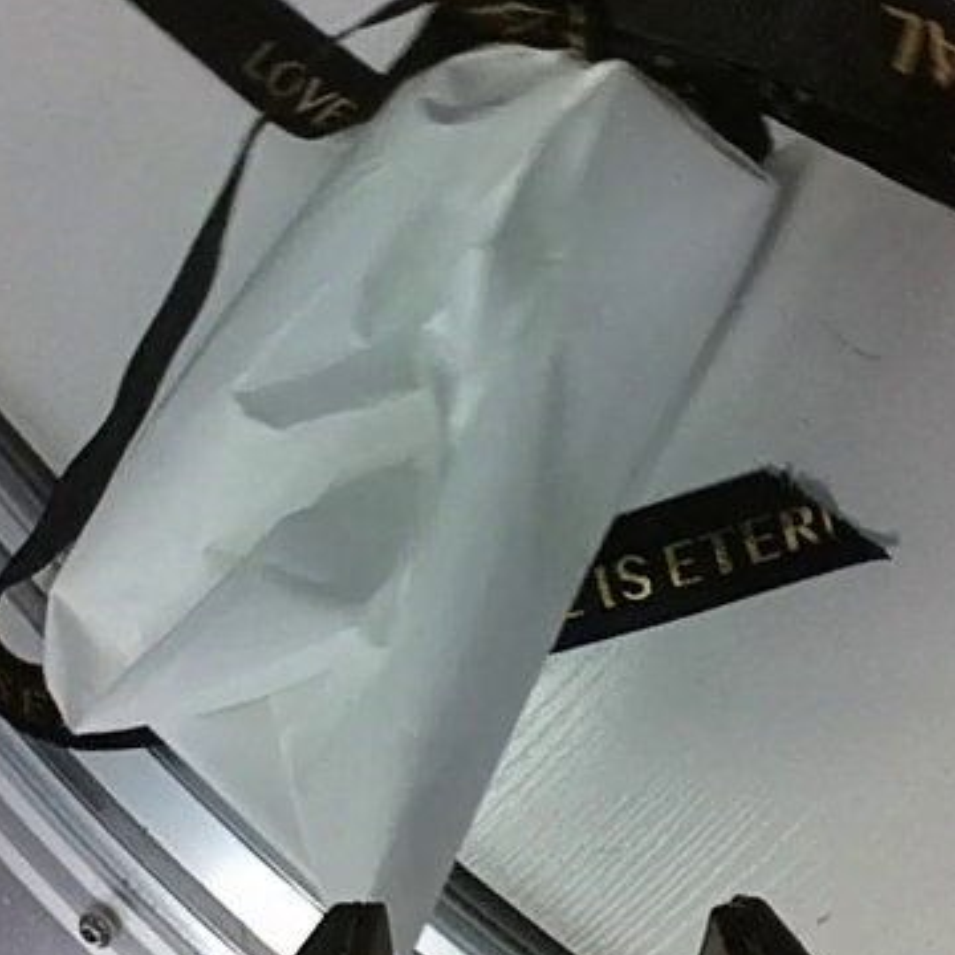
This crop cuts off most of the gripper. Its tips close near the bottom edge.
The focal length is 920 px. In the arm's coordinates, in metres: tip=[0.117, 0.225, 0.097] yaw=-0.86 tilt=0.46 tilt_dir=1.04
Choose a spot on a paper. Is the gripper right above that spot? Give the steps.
Paper: pixel (431, 460)
Spot straight below the gripper: (627, 701)
Offset right in the image ≈ -0.022 m
Offset up in the image ≈ 0.053 m
Image right, in the arm's axes = (cos(yaw), sin(yaw)) = (cos(-0.86), sin(-0.86)) = (0.652, -0.758)
Image up, in the arm's axes = (-sin(yaw), cos(yaw)) = (0.758, 0.652)
Move = offset right * image right + offset up * image up = -0.022 * (0.652, -0.758) + 0.053 * (0.758, 0.652) = (0.026, 0.051) m
Target = tip + move = (0.117, 0.225) + (0.026, 0.051) = (0.143, 0.276) m
Length of the move = sqrt(0.026^2 + 0.051^2) = 0.057 m
Lined up (within 0.02 m)? 0.057 >= 0.02, so no
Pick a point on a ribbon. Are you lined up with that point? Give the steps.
Ribbon: pixel (908, 49)
Spot straight below the gripper: (627, 701)
Offset right in the image ≈ 0.052 m
Offset up in the image ≈ 0.122 m
Image right, in the arm's axes = (cos(yaw), sin(yaw)) = (cos(-0.86), sin(-0.86)) = (0.652, -0.758)
Image up, in the arm's axes = (-sin(yaw), cos(yaw)) = (0.758, 0.652)
Move = offset right * image right + offset up * image up = 0.052 * (0.652, -0.758) + 0.122 * (0.758, 0.652) = (0.126, 0.040) m
Target = tip + move = (0.117, 0.225) + (0.126, 0.040) = (0.243, 0.265) m
Length of the move = sqrt(0.126^2 + 0.040^2) = 0.132 m
Lined up (within 0.02 m)? 0.132 >= 0.02, so no
